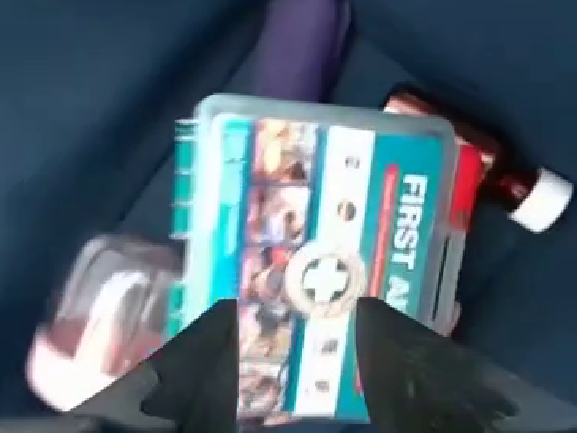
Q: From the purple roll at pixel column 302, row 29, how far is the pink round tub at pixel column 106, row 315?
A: 181 mm
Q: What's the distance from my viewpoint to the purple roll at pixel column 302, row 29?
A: 266 mm
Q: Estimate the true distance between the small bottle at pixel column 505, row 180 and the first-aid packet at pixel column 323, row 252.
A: 112 mm
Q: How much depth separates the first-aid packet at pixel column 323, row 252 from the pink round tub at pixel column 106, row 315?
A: 47 mm
